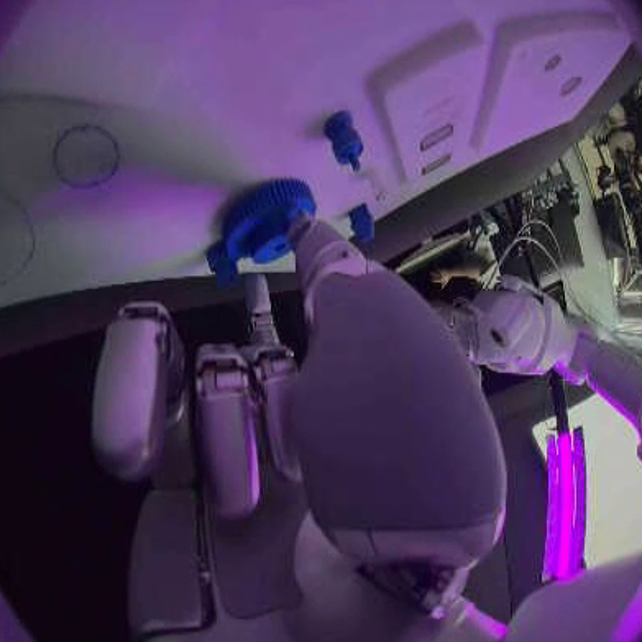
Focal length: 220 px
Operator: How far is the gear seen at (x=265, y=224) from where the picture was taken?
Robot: The camera is 11.9cm from the gear seen at (x=265, y=224).
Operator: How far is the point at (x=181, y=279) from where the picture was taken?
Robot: The camera is 16.1cm from the point at (x=181, y=279).
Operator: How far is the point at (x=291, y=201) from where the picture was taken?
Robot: The camera is 11.1cm from the point at (x=291, y=201).
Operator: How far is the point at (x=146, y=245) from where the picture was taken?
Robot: The camera is 9.5cm from the point at (x=146, y=245).
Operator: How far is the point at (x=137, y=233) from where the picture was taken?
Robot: The camera is 8.3cm from the point at (x=137, y=233).
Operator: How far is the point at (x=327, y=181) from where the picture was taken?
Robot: The camera is 13.0cm from the point at (x=327, y=181).
